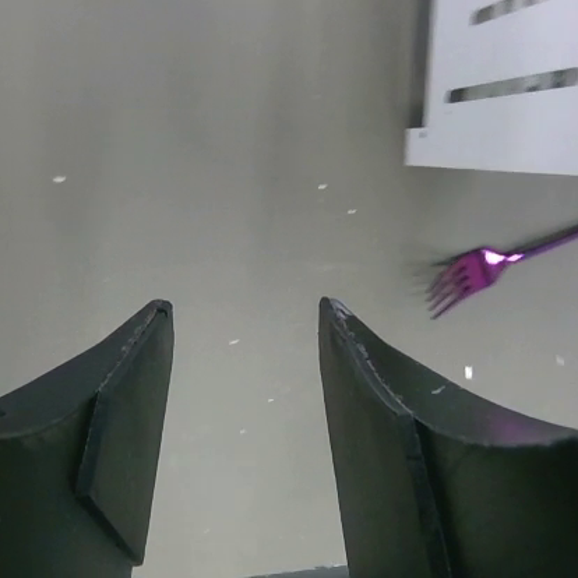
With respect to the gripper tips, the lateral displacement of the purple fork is 13 cm to the right.
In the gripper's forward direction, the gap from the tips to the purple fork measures 11 cm.
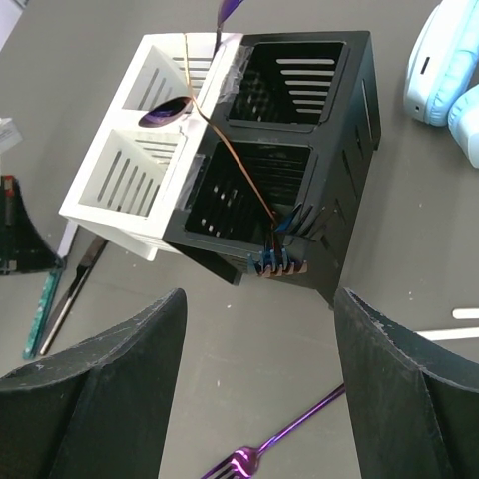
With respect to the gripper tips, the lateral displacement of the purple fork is 2 cm to the left.
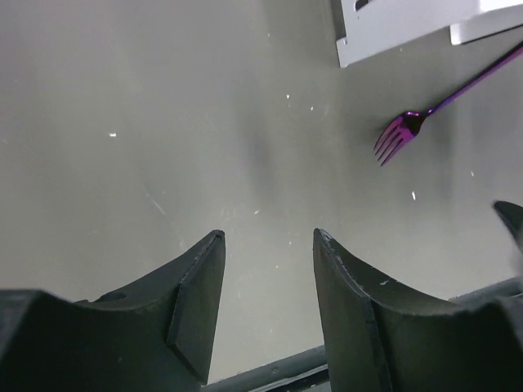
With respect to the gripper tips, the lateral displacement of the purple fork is 11 cm to the right.
